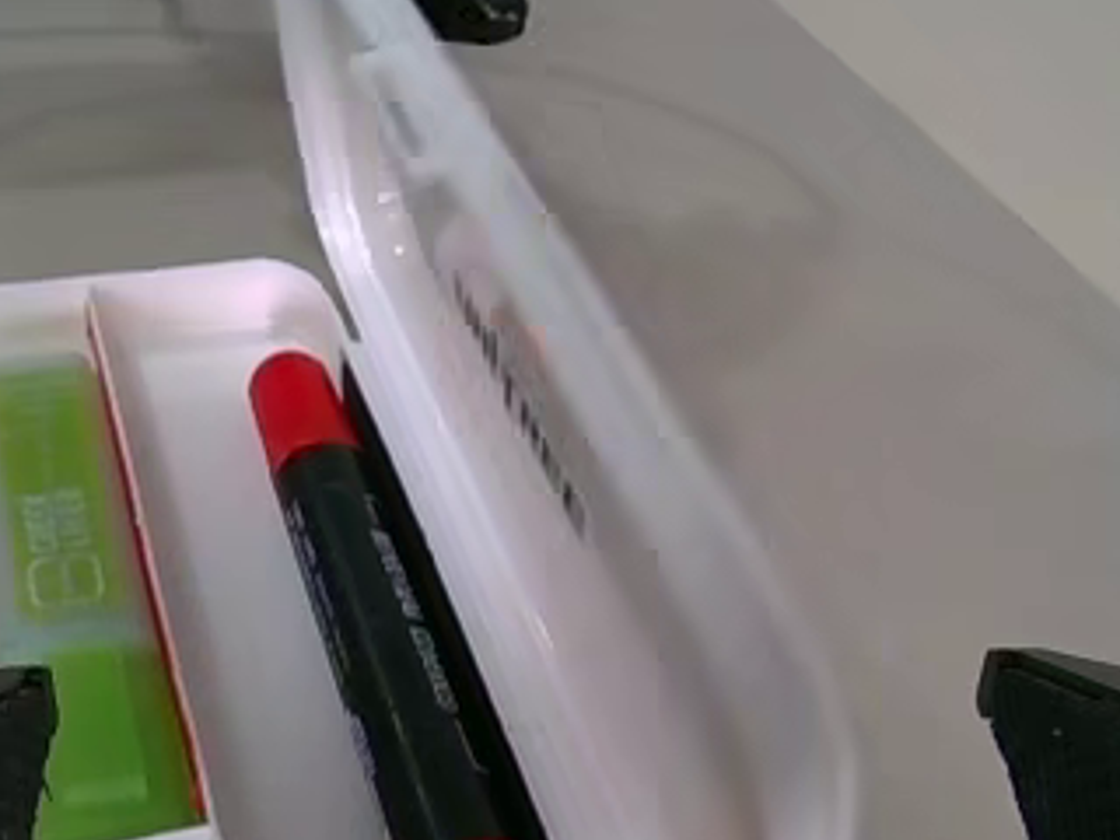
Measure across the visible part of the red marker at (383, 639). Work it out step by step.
Physical size ≈ 1.6 cm
Endpoints: (330, 660), (424, 623)
Apparent size = sqrt((424 - 330)^2 + (660 - 623)^2) = 101 px
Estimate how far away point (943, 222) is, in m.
0.382
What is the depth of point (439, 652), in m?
0.226
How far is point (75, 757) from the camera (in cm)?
19.9
